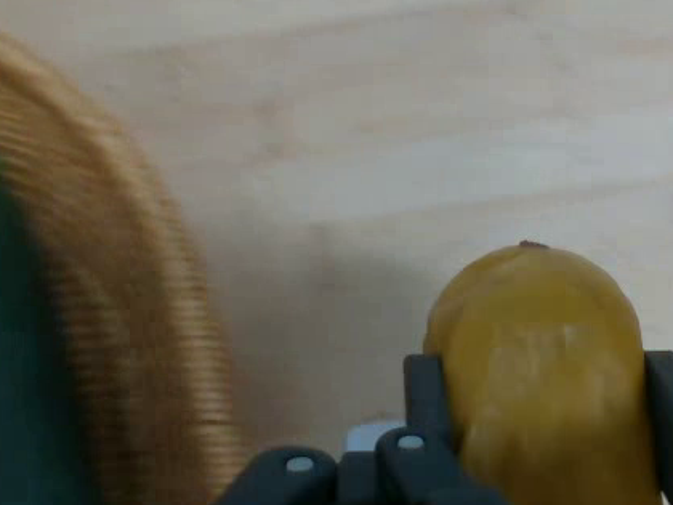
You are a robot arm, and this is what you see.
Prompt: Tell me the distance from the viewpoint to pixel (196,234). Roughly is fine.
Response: 14 in

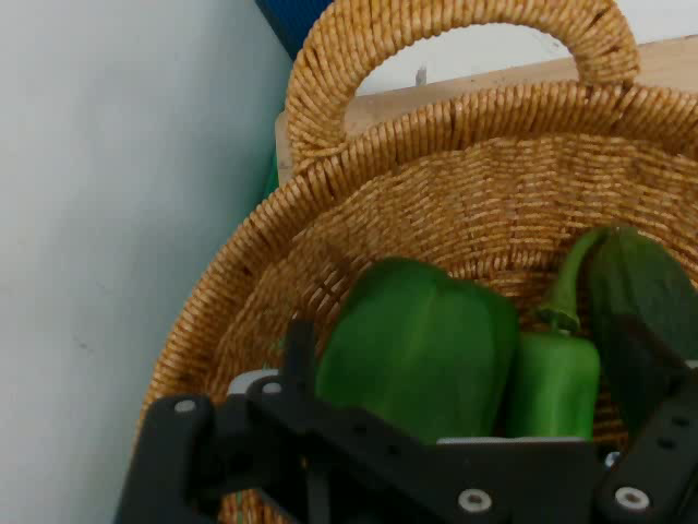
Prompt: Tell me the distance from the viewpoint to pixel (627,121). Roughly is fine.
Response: 9 in

